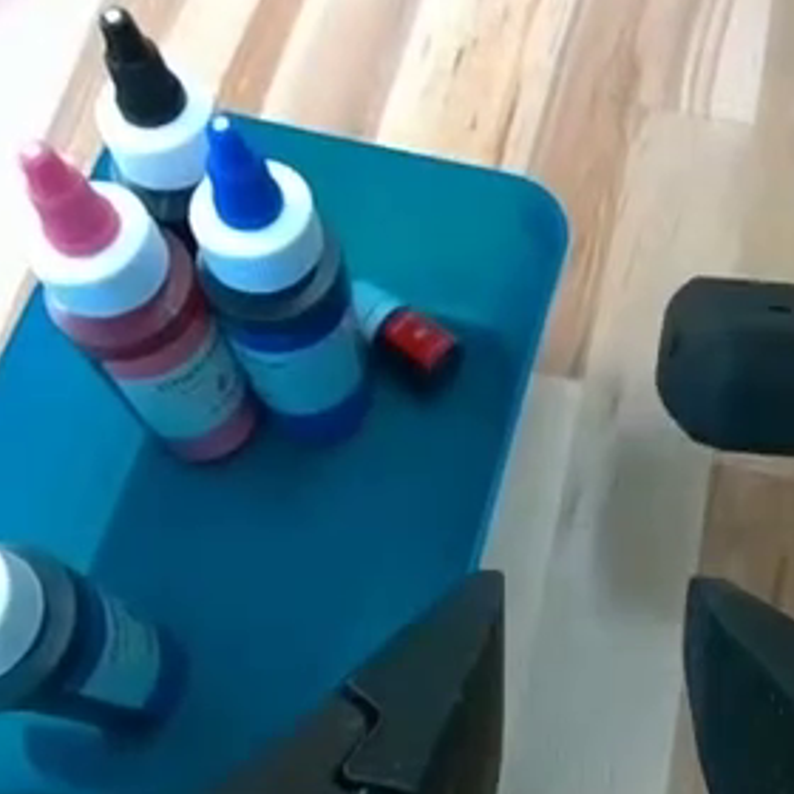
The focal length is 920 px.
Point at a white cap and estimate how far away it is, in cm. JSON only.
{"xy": [97, 284], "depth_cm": 19.5}
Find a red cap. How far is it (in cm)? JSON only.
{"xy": [77, 214], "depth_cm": 18.6}
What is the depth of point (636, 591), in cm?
27.2
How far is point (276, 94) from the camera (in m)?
0.334
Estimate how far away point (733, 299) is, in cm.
21.8
